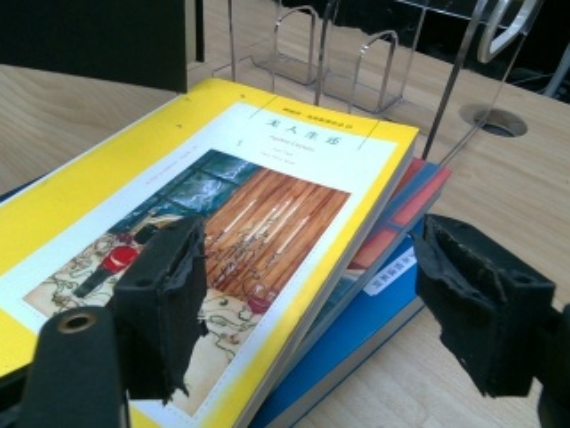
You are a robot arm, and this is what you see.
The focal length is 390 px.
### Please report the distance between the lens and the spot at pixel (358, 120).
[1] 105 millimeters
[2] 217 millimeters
[2]

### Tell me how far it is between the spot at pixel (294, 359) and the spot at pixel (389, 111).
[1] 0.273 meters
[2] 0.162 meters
[1]

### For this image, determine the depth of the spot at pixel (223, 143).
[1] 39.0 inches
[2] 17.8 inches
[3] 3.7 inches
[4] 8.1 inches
[4]

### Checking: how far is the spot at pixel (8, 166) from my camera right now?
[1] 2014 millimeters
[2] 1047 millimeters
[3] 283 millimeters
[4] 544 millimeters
[3]

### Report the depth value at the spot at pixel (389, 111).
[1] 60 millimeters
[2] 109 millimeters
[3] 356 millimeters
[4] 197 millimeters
[3]

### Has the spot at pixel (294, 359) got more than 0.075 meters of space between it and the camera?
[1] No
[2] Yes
[2]

